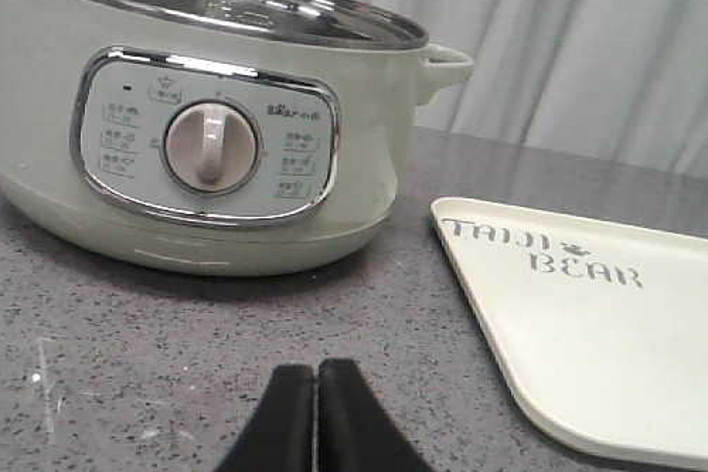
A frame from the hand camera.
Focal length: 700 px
Looking at the image, is the tray situated on the gripper's left or right? right
How far away along the pointing direction is the tray from the gripper fingertips? 0.245 meters
